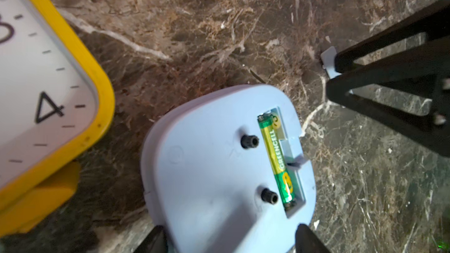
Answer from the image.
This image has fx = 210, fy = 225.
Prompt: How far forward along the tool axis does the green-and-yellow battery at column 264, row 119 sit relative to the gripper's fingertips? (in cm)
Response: approx. 4.1 cm

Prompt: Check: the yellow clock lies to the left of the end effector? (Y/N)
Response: Y

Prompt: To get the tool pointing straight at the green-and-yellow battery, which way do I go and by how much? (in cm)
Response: right: 1.9 cm, up: 3.4 cm

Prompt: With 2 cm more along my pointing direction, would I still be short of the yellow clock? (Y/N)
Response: N

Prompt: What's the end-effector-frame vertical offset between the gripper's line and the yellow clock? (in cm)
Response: up: 6.1 cm

